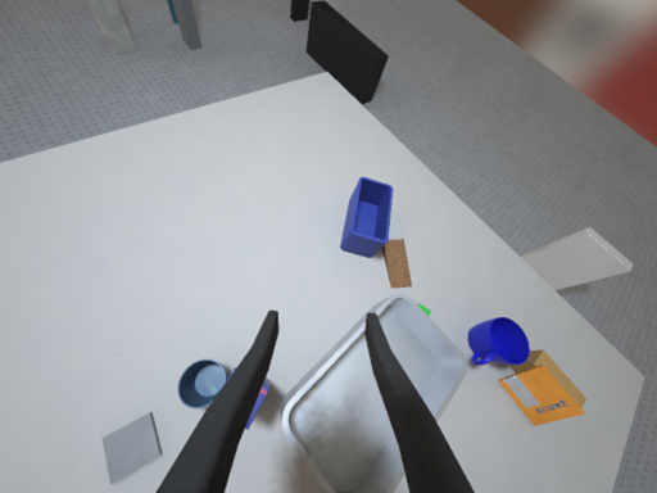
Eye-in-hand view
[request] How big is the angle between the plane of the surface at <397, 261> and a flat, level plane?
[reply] 10 deg
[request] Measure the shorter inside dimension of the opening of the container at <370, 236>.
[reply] 7 cm
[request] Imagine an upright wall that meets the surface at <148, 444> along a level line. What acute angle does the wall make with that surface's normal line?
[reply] 0 deg
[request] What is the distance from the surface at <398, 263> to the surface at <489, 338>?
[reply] 23 cm
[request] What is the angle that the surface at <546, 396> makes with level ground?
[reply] 54 deg
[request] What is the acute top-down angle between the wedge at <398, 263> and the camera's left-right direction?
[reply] 82 deg
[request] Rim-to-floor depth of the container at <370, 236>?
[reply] 8 cm
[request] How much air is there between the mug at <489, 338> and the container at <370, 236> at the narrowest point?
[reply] 27 cm
